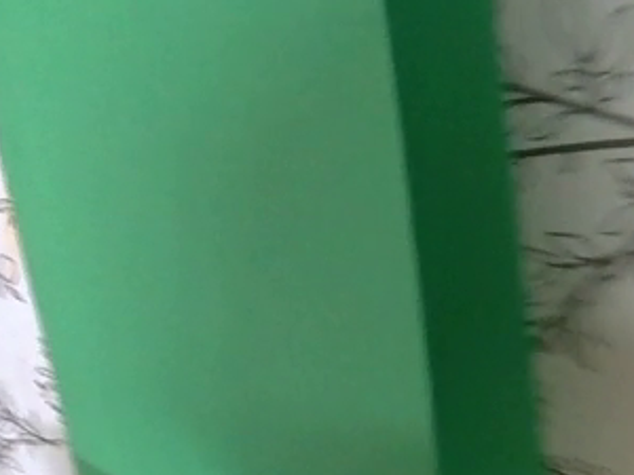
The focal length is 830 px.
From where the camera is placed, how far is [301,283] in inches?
4.07

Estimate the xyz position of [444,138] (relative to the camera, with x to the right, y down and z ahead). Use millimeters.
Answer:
(14, -11, 94)

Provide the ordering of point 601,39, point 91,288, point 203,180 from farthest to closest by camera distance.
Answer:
1. point 91,288
2. point 203,180
3. point 601,39

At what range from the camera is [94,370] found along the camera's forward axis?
14.3 centimetres

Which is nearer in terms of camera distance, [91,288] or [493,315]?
[493,315]

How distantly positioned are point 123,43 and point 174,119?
0.046 feet

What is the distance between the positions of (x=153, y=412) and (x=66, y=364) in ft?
0.087

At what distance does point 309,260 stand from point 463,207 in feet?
0.064

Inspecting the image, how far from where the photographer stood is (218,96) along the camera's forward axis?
4.19 inches

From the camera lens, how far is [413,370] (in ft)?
0.305

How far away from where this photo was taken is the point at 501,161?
0.313ft

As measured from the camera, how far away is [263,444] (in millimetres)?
115

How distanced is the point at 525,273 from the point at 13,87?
9.0cm

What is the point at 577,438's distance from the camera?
97 millimetres

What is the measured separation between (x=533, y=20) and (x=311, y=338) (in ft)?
0.145

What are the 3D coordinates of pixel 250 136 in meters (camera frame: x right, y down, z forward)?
(-0.008, -0.012, 0.104)

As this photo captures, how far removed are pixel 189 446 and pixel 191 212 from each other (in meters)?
0.039

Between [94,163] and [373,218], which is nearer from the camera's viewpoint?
[373,218]

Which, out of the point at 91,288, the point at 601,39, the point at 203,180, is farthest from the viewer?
the point at 91,288

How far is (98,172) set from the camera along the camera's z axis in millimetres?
127

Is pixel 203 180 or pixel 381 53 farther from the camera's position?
pixel 203 180

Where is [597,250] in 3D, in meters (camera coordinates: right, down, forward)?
(0.030, 0.002, 0.092)

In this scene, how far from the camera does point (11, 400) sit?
0.553 ft
